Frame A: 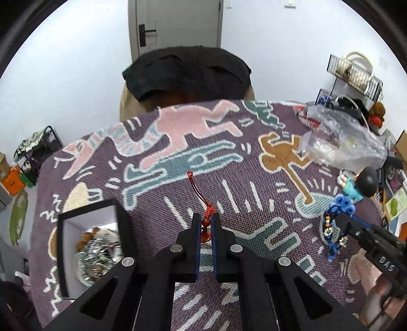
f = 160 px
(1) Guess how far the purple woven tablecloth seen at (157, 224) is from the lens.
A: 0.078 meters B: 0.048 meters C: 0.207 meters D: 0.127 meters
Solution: C
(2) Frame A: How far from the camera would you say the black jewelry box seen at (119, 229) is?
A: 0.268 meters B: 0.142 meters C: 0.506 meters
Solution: B
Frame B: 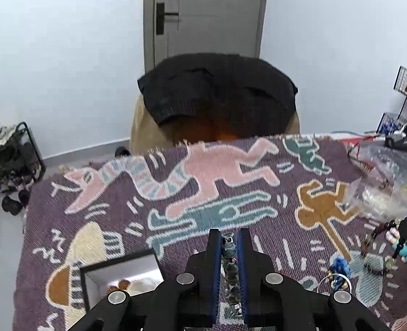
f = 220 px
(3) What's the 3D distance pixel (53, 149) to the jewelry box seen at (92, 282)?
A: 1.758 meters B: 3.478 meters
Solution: A
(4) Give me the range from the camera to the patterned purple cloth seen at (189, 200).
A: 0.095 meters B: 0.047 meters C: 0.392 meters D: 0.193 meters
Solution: C
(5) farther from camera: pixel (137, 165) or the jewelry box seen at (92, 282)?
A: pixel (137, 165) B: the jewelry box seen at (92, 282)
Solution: A
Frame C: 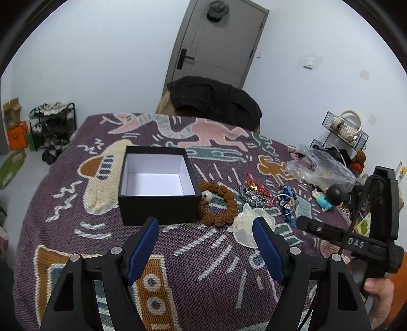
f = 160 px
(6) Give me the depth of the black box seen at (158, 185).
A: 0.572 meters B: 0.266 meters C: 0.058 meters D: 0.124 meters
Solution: B
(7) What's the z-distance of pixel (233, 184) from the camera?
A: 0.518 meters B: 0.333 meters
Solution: B
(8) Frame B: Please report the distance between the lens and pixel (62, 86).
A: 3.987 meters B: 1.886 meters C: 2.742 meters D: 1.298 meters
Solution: D
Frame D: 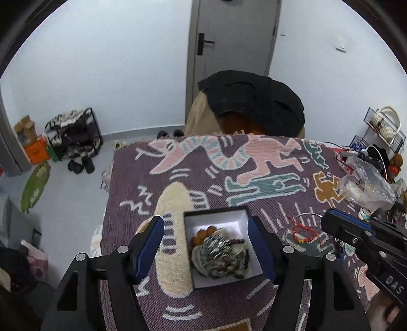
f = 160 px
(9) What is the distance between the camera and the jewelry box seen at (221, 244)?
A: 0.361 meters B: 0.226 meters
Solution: B
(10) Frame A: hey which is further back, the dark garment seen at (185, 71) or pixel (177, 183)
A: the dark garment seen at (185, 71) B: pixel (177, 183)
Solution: A
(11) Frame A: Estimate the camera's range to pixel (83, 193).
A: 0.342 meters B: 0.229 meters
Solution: B
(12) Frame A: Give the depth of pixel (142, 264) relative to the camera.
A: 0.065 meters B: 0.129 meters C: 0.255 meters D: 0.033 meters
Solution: A
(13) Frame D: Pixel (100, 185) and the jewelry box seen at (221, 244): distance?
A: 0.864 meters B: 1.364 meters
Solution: B
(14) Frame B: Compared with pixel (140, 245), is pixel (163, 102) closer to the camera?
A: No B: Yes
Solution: A
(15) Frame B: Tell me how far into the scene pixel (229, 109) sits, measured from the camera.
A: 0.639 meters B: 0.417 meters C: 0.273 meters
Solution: A
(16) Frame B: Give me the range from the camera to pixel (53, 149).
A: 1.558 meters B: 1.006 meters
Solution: A
